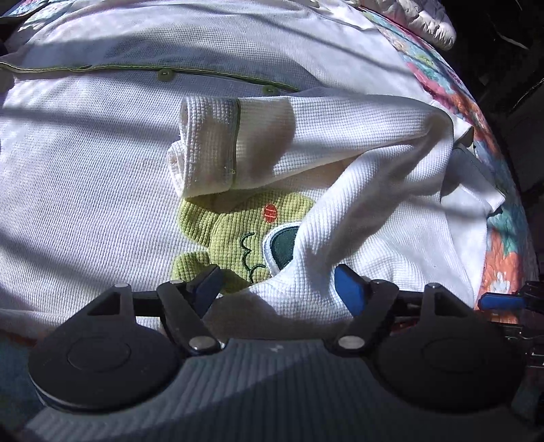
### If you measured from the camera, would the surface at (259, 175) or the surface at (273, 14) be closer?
The surface at (259, 175) is closer to the camera.

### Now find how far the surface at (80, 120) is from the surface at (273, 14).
I get 0.317 metres.

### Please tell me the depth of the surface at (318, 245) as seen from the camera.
0.158 metres.

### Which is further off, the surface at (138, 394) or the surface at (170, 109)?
My answer is the surface at (170, 109).

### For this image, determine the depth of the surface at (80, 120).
The depth is 0.169 metres.

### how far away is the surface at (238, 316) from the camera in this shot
About 0.136 metres from the camera.

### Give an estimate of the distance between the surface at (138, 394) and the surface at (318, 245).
Roughly 0.133 metres.

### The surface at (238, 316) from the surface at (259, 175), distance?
0.096 metres or so.

